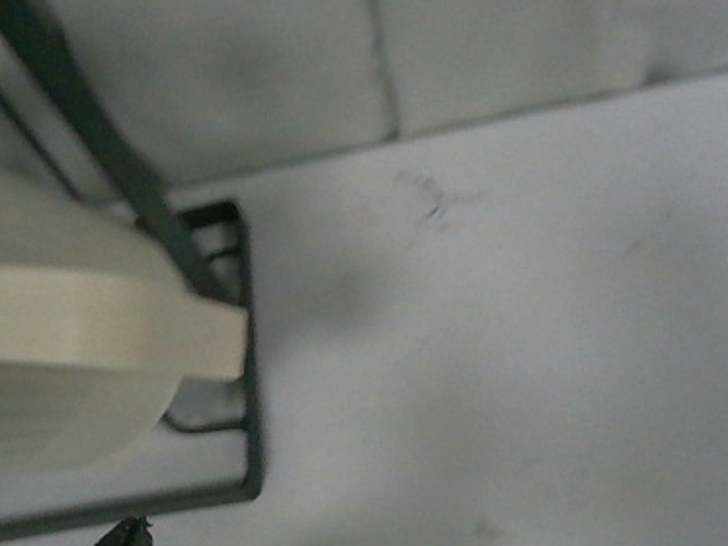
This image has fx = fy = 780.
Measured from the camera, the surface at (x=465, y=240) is 31.4 cm away.
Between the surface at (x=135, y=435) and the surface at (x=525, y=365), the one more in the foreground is the surface at (x=135, y=435).
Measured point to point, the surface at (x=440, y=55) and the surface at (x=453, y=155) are 5.3 cm apart.
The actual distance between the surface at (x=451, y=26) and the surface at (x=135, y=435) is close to 17.6 cm.
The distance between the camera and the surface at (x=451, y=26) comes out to 28.2 cm.
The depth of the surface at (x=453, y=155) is 33.8 cm.
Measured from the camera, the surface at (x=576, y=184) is 31.9 cm away.
